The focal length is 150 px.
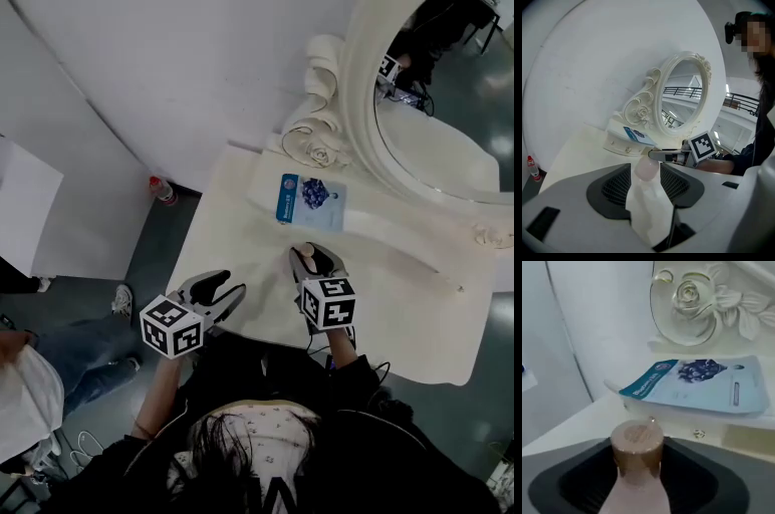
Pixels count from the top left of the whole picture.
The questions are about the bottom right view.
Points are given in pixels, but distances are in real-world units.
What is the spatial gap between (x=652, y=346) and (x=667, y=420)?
0.165 meters

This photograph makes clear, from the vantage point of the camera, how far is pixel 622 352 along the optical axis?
0.451m

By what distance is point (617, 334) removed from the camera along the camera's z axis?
42.7 cm

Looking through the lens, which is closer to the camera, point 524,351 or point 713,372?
point 713,372

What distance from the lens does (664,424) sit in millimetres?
183

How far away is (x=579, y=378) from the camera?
0.812m

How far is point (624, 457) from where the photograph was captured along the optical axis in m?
0.088

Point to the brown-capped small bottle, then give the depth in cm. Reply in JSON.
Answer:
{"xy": [636, 454], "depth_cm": 8.6}

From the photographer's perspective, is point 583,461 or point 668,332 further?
point 668,332

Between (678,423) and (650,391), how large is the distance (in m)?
0.050

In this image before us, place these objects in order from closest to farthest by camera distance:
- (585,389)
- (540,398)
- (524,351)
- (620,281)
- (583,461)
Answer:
(583,461) → (620,281) → (524,351) → (540,398) → (585,389)

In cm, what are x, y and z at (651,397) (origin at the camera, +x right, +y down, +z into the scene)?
(0.3, 1.0, 15.6)

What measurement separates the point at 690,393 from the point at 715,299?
0.135m

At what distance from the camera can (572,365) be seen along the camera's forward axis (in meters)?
0.760

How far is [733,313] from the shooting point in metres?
0.170

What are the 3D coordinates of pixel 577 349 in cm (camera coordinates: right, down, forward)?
(-37.8, -19.5, 71.0)

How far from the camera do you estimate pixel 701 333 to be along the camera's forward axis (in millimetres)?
212

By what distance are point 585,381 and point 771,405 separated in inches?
34.75
